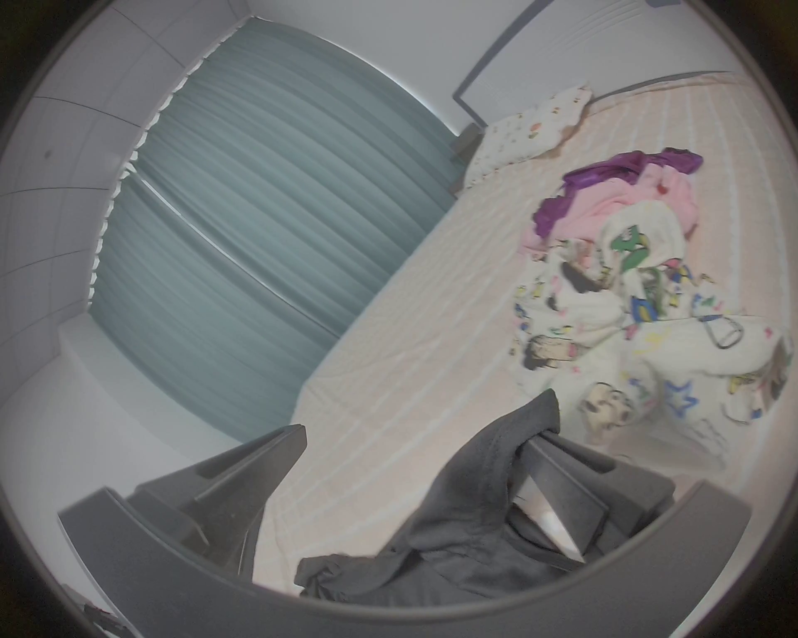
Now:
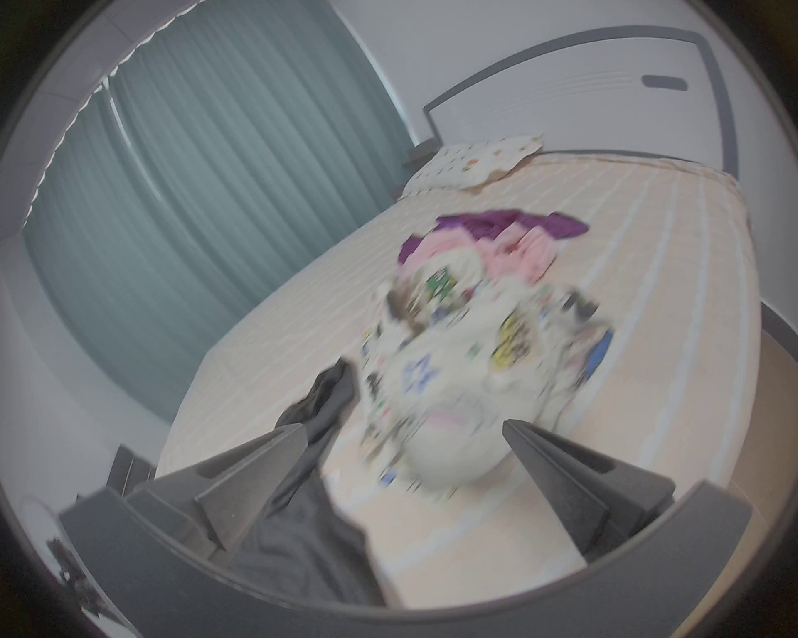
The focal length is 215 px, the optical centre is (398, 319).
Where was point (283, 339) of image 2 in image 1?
[398, 359]
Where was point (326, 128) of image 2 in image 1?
[366, 146]
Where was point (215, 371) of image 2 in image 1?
[319, 405]
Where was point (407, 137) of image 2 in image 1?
[446, 131]
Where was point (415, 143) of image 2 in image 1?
[457, 134]
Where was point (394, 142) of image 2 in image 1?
[435, 141]
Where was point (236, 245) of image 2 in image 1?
[312, 279]
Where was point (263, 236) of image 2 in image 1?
[336, 265]
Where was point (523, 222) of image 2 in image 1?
[653, 162]
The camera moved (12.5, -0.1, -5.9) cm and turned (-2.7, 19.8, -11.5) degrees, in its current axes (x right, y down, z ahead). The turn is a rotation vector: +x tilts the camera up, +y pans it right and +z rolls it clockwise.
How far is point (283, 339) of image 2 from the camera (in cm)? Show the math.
In image 1: (398, 359)
Lens distortion: too large to triangulate
Estimated depth ≈ 55.9 cm
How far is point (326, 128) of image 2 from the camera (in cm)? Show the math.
In image 1: (366, 146)
Lens distortion: too large to triangulate
Estimated depth ≈ 109.6 cm
